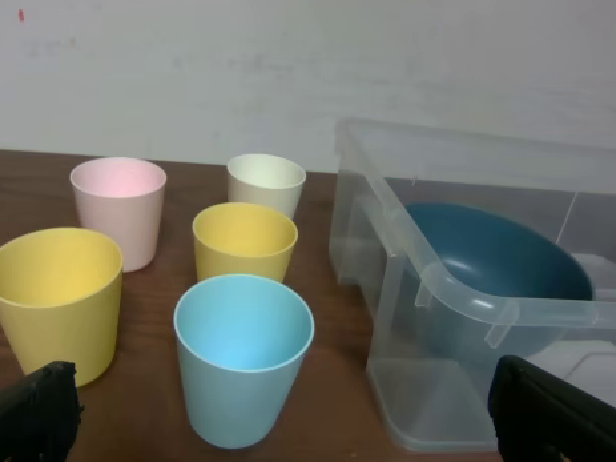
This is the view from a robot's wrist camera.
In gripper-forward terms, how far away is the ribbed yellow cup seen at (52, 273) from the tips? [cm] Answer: Approx. 17.8 cm
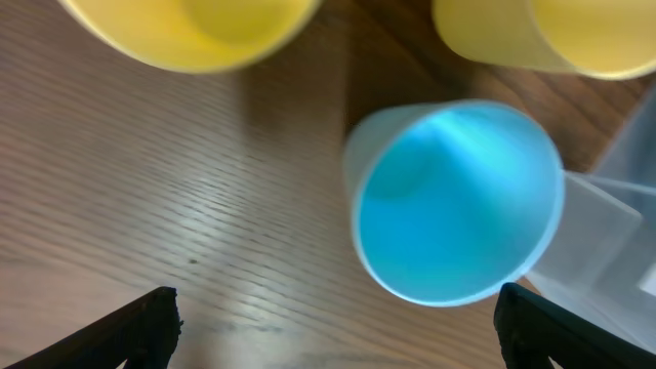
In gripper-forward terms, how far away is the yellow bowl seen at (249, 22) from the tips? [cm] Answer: Approx. 11.0 cm
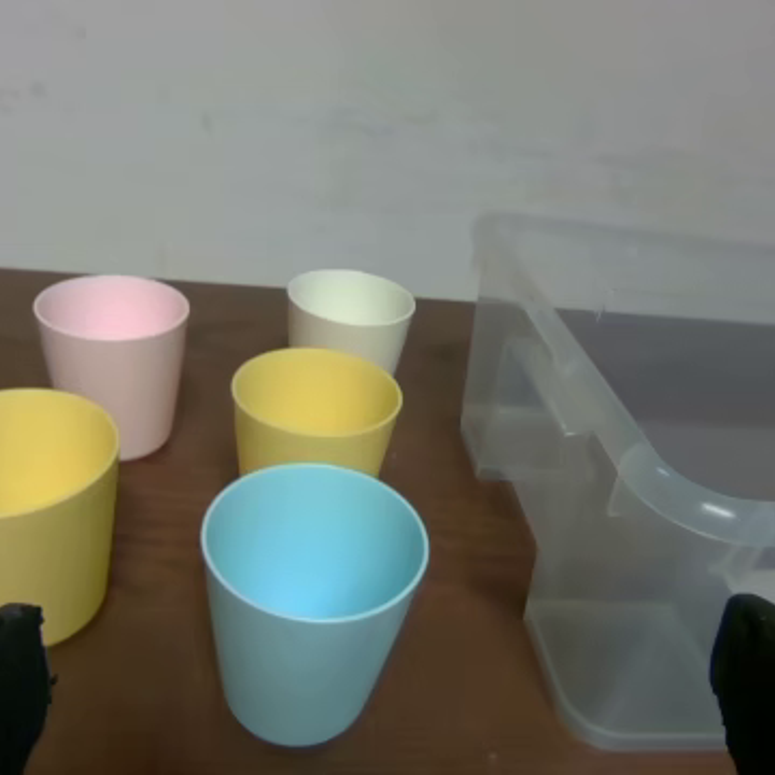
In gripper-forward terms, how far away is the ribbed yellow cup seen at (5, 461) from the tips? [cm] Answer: Approx. 17.6 cm
